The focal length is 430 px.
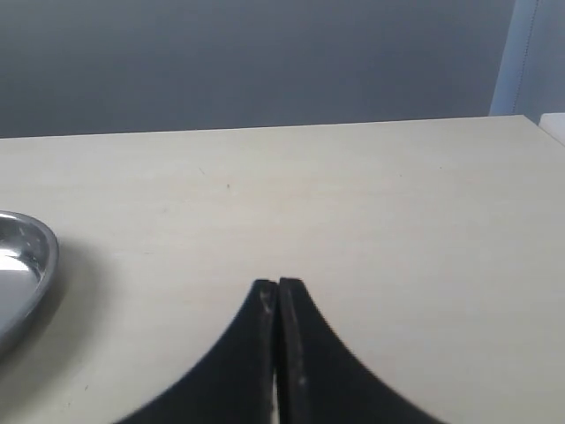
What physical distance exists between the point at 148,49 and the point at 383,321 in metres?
0.714

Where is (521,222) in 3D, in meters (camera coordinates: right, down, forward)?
(0.228, 0.026, 0.417)

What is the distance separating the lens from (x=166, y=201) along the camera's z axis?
473 millimetres

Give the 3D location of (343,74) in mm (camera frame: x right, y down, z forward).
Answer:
(126, -242, 880)

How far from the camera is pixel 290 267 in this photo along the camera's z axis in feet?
1.236

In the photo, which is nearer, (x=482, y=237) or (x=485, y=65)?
(x=482, y=237)

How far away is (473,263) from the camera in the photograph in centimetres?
37.2

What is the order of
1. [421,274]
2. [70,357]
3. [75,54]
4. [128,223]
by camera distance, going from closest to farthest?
[70,357] < [421,274] < [128,223] < [75,54]

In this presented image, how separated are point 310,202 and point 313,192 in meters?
0.022

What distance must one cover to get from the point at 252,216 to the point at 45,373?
218mm

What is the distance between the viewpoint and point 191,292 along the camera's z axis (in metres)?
0.356

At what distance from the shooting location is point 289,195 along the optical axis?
47.3cm

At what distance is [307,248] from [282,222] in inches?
1.91

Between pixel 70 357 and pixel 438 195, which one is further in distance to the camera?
pixel 438 195

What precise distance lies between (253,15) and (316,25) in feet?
0.388

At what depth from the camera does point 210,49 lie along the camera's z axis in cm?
84.4

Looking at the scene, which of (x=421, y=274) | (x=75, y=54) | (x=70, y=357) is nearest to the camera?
(x=70, y=357)

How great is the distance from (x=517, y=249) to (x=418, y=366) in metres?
0.162

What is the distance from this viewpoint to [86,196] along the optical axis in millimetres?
488

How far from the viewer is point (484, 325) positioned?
12.53 inches

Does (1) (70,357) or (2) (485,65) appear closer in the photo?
(1) (70,357)

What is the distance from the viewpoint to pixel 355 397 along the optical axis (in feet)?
0.215

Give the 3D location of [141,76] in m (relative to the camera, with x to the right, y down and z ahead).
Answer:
(-0.278, -0.235, 0.870)
